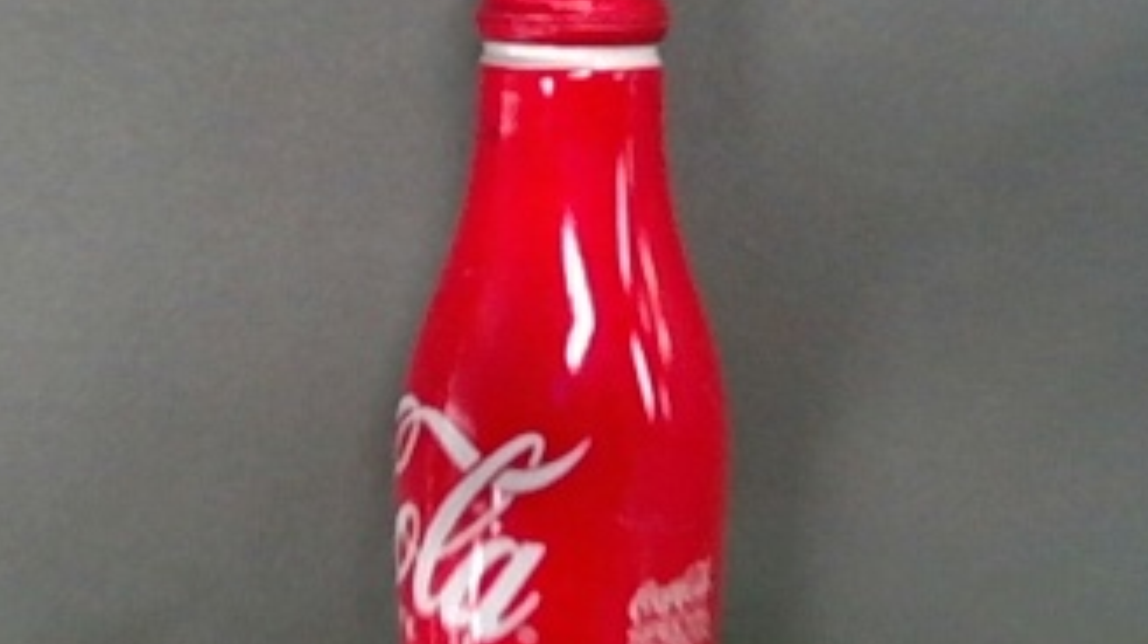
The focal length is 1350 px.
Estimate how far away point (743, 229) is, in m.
0.229
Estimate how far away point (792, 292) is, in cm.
23.1
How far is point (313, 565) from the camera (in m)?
0.241
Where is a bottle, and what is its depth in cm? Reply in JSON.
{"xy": [558, 442], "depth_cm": 17.7}
